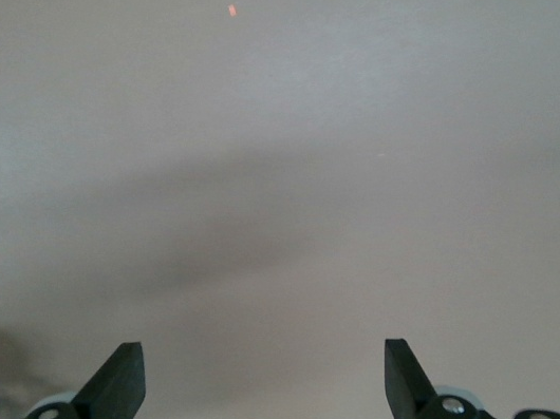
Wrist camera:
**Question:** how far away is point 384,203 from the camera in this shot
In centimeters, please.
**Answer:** ~48.4 centimeters

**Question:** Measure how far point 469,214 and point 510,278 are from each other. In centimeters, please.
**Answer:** ~10.3 centimeters

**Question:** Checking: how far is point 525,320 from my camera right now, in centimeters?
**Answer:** ~51.8 centimeters

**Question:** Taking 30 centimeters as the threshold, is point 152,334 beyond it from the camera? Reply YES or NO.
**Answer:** YES

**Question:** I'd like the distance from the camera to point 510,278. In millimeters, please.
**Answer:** ~505 millimeters

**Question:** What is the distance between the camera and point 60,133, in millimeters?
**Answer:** ~467 millimeters

